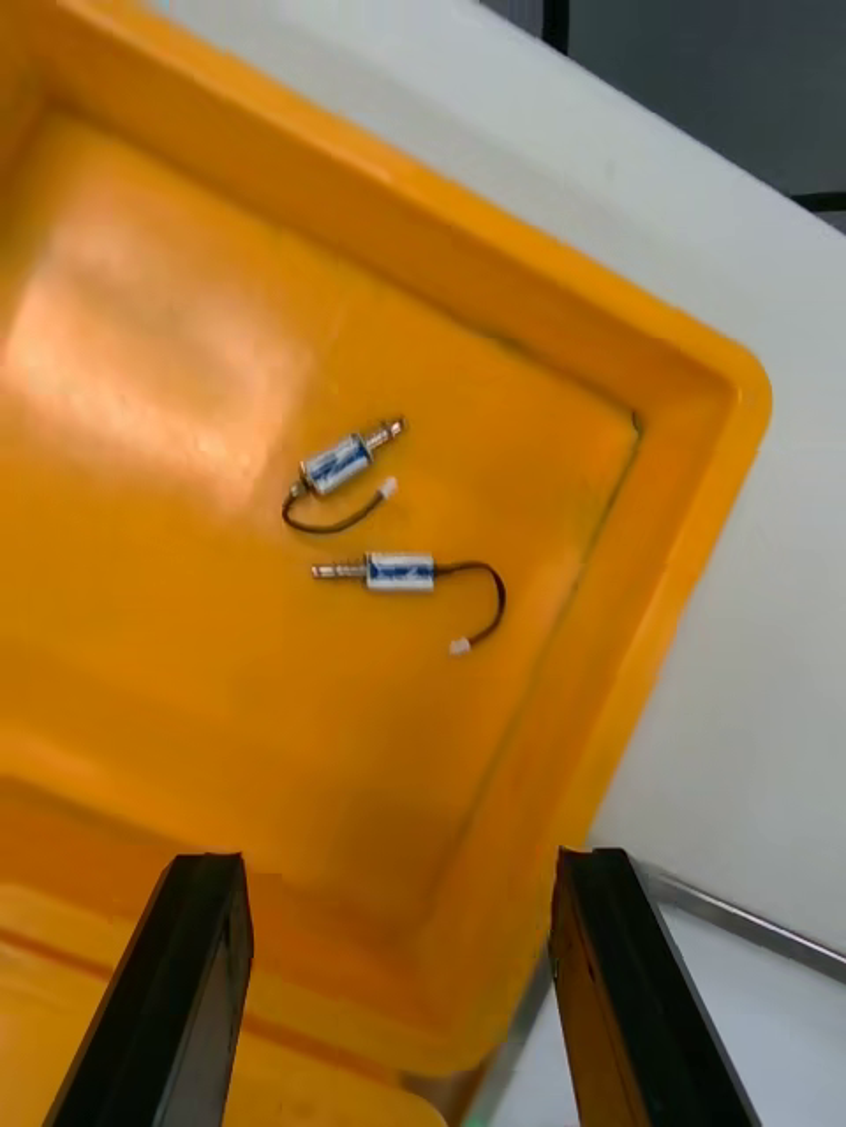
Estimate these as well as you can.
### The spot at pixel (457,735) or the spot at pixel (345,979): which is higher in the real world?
the spot at pixel (345,979)

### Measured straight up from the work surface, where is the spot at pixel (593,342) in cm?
roughly 4.0 centimetres

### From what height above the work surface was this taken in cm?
roughly 31.5 centimetres

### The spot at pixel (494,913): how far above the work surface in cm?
roughly 5.5 centimetres

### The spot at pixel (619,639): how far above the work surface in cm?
roughly 5.7 centimetres

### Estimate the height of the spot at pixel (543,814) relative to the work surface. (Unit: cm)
roughly 5.8 centimetres

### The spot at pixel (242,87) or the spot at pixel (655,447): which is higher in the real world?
the spot at pixel (242,87)

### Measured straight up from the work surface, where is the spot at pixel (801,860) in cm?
roughly 0.0 centimetres

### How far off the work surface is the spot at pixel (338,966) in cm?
roughly 4.3 centimetres

